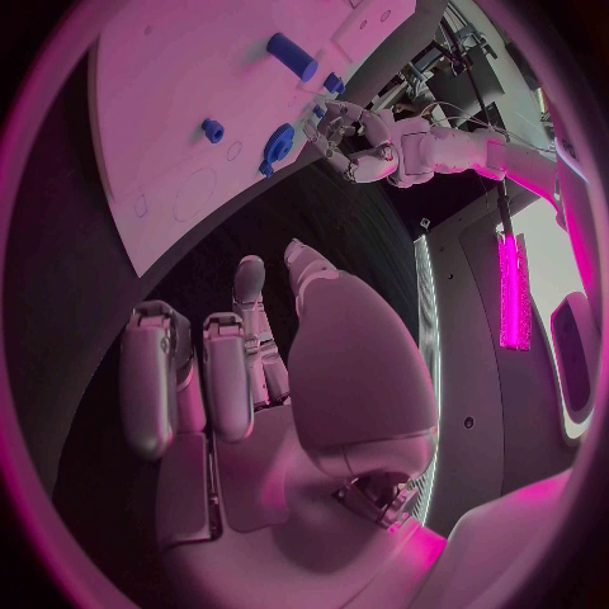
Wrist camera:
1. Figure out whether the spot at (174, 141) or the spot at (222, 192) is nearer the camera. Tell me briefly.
Closer: the spot at (174, 141)
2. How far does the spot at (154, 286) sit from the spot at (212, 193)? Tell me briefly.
6.0 inches
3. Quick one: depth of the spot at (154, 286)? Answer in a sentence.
Its depth is about 8.4 inches.
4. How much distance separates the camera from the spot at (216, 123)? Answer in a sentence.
The depth is 3.4 inches.
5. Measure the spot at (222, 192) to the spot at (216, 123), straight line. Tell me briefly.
Looks like 5.3 inches.
